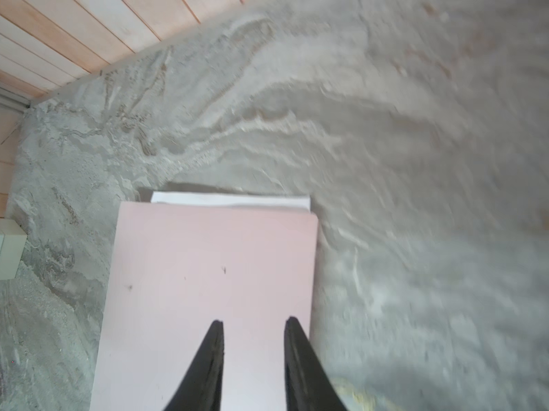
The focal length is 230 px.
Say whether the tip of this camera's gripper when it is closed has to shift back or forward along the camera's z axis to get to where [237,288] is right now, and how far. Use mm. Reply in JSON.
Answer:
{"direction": "forward", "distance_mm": 102}

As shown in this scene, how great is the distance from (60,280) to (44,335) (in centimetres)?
8.8

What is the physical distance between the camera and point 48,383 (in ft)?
1.008

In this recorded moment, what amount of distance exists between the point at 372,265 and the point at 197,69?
0.273m

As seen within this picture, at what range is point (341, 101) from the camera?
19.9 centimetres

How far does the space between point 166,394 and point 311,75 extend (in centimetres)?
30.1

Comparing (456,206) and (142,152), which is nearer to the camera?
(456,206)

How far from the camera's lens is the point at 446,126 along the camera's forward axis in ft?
0.559

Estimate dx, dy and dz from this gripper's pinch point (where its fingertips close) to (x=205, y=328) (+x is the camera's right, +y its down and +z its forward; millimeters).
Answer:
(-49, 52, 104)

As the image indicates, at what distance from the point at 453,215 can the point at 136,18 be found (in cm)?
42.4

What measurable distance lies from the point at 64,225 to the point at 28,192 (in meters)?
0.178

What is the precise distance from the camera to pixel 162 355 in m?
0.208

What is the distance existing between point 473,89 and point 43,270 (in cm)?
58.8

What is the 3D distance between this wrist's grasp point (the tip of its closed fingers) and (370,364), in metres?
0.119

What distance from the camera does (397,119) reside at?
0.182 meters

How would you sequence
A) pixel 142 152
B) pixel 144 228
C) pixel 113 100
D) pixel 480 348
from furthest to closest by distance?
1. pixel 113 100
2. pixel 142 152
3. pixel 144 228
4. pixel 480 348

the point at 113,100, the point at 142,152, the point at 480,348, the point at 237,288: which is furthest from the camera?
the point at 113,100

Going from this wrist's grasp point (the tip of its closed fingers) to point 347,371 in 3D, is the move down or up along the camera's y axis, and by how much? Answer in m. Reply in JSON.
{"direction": "down", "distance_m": 0.061}

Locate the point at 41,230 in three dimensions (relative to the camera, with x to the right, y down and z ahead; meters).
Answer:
(-0.427, 0.043, 0.374)

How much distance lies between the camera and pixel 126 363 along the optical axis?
0.732 feet

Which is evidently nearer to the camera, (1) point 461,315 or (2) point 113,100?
(1) point 461,315

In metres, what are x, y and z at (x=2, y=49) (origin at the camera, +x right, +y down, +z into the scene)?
(-0.488, -0.264, 0.353)

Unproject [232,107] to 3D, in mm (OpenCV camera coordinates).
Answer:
(-46, -99, 242)

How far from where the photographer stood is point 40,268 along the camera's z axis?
14.12 inches

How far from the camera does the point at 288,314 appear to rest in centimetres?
18.1

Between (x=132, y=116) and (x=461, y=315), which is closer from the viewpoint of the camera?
(x=461, y=315)

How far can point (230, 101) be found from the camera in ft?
0.799
